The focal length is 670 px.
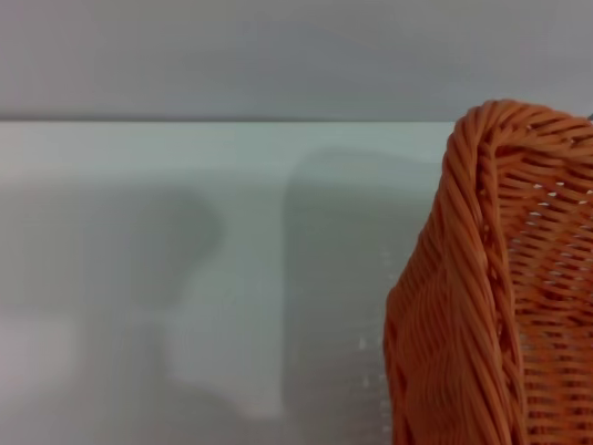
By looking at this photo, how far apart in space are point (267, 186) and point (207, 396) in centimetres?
10.8

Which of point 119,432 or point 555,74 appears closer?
point 119,432

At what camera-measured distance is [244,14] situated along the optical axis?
269mm

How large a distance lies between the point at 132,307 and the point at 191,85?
0.104 metres

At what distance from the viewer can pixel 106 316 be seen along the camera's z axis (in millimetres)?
283

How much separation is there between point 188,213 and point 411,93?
5.20 inches

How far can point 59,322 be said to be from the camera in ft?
0.904

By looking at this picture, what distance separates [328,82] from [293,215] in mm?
67

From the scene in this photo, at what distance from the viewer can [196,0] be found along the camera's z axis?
257 mm

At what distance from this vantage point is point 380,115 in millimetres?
369

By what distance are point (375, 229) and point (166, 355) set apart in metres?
0.124

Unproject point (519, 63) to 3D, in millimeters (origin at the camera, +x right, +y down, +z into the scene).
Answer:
(112, -81, 343)

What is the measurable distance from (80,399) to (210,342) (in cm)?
5.6

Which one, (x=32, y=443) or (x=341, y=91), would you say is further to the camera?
(x=341, y=91)

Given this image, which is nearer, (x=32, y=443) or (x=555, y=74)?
(x=32, y=443)

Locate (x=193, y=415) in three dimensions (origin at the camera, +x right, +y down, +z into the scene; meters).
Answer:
(-0.042, 0.078, 0.275)

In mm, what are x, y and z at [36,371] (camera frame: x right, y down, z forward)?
(-101, 58, 265)

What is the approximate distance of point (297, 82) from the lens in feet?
1.059

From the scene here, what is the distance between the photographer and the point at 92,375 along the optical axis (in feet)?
0.888

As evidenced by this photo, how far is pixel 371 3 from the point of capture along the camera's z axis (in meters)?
0.277

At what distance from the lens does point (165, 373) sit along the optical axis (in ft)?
0.917
